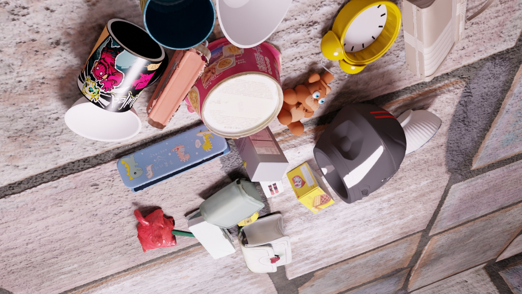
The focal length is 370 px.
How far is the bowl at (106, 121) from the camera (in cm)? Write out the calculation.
Endpoints: (65, 112), (140, 130)
True size ≈ 12.0 cm
Size in pixels = √((140 − 65)² + (130 − 112)²) = 77 px
Distance from the camera = focal length × true size / size in pixels = 370 × 12.0 / 77 = 57.7 cm
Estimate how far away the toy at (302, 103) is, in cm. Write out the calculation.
Endpoints: (331, 73), (290, 130)
True size ≈ 13.2 cm
Size in pixels = √((331 − 290)² + (130 − 73)²) = 70 px
Distance from the camera = focal length × true size / size in pixels = 370 × 13.2 / 70 = 69.8 cm
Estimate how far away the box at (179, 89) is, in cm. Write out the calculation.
Endpoints: (205, 41), (158, 128)
True size ≈ 15.4 cm
Size in pixels = √((205 − 158)² + (128 − 41)²) = 99 px
Distance from the camera = focal length × true size / size in pixels = 370 × 15.4 / 99 = 57.6 cm
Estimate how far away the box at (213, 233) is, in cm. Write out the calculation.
Endpoints: (192, 212), (229, 254)
True size ≈ 14.4 cm
Size in pixels = √((229 − 192)² + (254 − 212)²) = 56 px
Distance from the camera = focal length × true size / size in pixels = 370 × 14.4 / 56 = 95.1 cm
